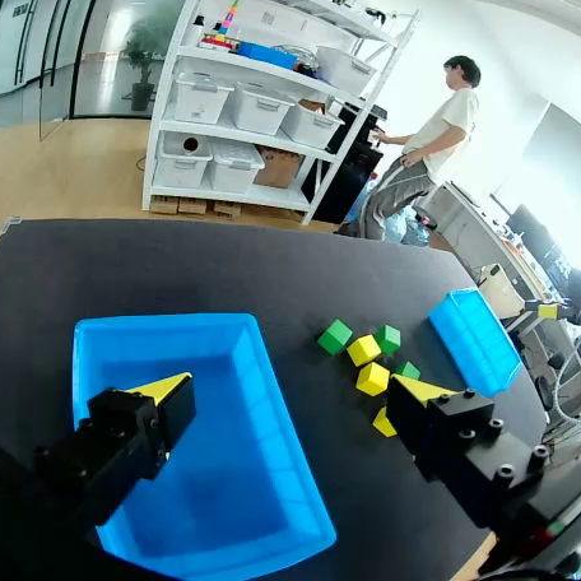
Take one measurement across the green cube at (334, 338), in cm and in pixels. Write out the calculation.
Physical size ≈ 4.2 cm
Endpoints: (324, 350), (345, 326)
Size in pixels = √((345 − 324)² + (350 − 326)²) = 32 px
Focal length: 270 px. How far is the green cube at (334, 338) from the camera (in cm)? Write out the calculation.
Distance = focal length × physical size / size in pixels = 270 × 4.2 / 32 = 35.4 cm
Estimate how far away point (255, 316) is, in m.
0.342
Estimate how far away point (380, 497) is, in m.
0.228
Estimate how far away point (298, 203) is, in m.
1.737
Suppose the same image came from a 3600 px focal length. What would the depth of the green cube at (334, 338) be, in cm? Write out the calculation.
Distance = focal length × physical size / size in pixels = 3600 × 4.2 / 32 = 472.5 cm
